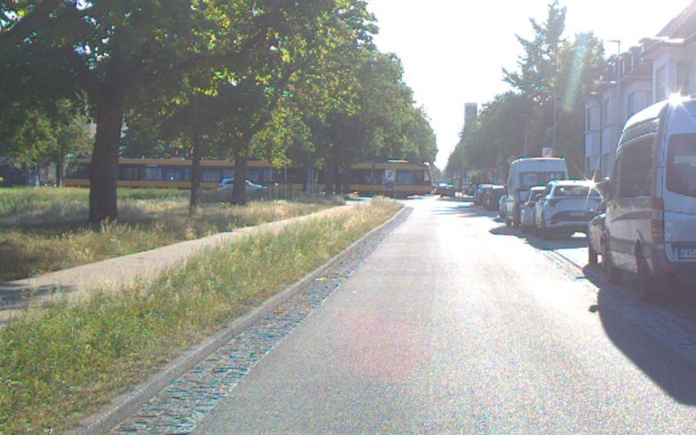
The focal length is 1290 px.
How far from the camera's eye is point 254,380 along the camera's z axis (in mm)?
9984

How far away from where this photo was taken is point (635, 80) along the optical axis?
6752 cm

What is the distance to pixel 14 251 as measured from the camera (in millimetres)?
20586

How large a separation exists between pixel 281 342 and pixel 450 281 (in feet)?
27.4

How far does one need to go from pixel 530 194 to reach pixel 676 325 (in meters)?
28.0

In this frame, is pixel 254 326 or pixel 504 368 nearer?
pixel 504 368

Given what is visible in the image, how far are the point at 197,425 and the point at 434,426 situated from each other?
1516mm

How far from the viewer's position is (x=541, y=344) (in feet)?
39.5

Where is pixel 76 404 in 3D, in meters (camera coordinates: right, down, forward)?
(-1.68, 1.11, 8.29)

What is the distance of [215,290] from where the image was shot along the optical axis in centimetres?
1483

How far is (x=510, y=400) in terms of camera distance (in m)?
8.92

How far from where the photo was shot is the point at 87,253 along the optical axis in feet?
74.1

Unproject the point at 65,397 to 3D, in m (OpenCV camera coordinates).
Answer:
(-1.85, 1.13, 8.76)

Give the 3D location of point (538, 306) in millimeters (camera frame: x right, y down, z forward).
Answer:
(2376, 1067, 16060)

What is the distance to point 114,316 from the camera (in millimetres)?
11948

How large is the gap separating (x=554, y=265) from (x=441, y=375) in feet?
51.8

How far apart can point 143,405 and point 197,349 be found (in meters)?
2.15

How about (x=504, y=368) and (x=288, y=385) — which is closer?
(x=288, y=385)

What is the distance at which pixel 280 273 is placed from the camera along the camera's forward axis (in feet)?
62.6

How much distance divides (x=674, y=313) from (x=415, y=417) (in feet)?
26.8

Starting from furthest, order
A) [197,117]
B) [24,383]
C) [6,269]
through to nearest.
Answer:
[197,117], [6,269], [24,383]

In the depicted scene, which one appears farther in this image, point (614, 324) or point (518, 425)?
point (614, 324)

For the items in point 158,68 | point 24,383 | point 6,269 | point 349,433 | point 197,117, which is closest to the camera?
point 349,433
